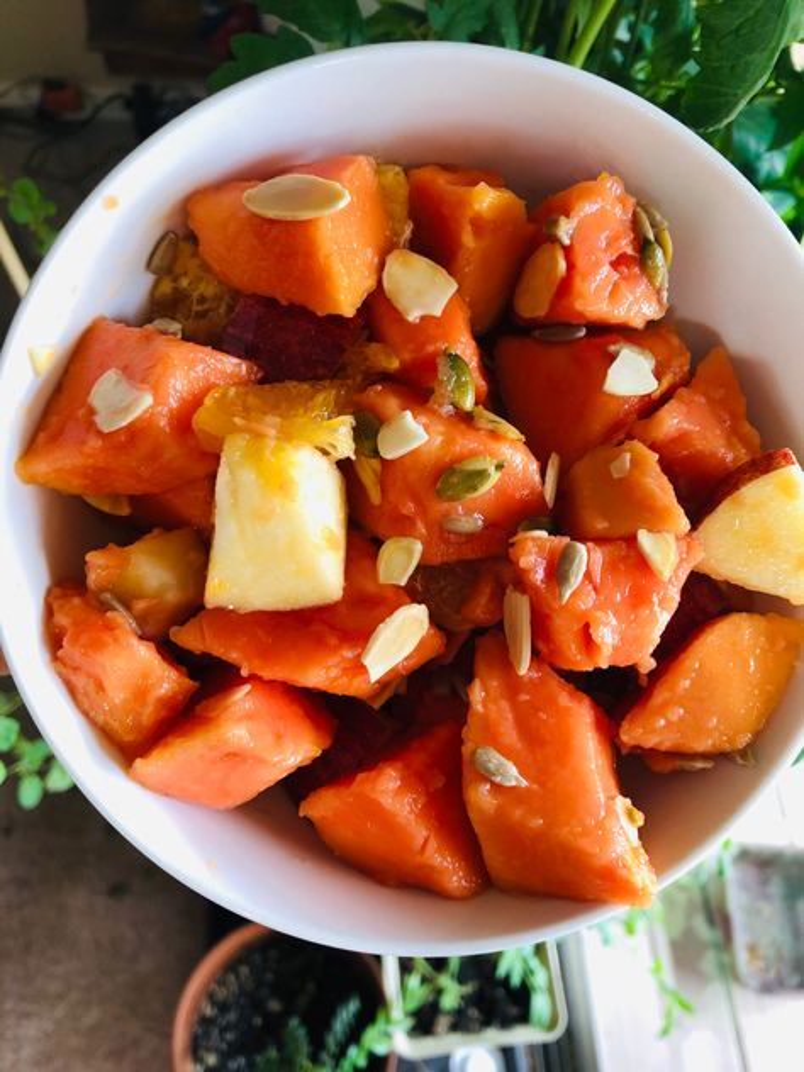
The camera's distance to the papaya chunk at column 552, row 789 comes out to 27.4 centimeters.
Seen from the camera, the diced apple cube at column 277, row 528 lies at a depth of 26.3 centimeters.
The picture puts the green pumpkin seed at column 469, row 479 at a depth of 27.0 centimeters.
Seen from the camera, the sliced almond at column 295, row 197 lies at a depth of 26.9 centimeters.
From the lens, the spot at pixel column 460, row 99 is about 28.0 centimeters away.
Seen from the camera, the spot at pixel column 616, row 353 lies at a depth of 28.4 centimeters.
